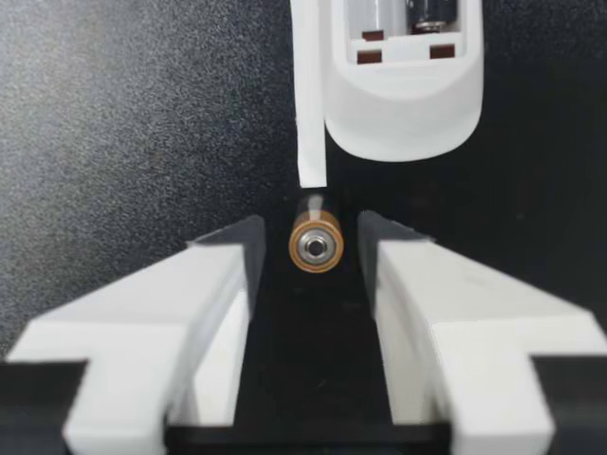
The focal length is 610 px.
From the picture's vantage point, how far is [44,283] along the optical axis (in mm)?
206

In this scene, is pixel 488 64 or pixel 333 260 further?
pixel 488 64

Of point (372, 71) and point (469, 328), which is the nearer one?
point (469, 328)

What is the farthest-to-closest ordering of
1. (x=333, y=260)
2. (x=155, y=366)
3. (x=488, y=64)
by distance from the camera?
1. (x=488, y=64)
2. (x=333, y=260)
3. (x=155, y=366)

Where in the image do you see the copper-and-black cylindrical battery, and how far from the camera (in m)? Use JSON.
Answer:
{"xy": [314, 245], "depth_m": 0.157}

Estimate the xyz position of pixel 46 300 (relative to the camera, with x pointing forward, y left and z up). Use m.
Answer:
(0.207, 0.087, -0.022)

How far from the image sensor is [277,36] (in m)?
0.189

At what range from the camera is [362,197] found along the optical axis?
0.198m

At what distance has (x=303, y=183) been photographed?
0.647 feet

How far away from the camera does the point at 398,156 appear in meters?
0.184

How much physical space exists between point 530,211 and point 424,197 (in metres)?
0.035

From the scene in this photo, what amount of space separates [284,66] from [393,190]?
5.3 centimetres

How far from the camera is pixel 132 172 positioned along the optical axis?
0.649ft

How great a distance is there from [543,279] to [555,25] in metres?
0.081

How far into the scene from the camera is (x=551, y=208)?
7.75 inches

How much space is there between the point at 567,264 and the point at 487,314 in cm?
14.8

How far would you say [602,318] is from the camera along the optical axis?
0.204m

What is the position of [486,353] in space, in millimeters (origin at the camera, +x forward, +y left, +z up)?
(62, -19, -12)
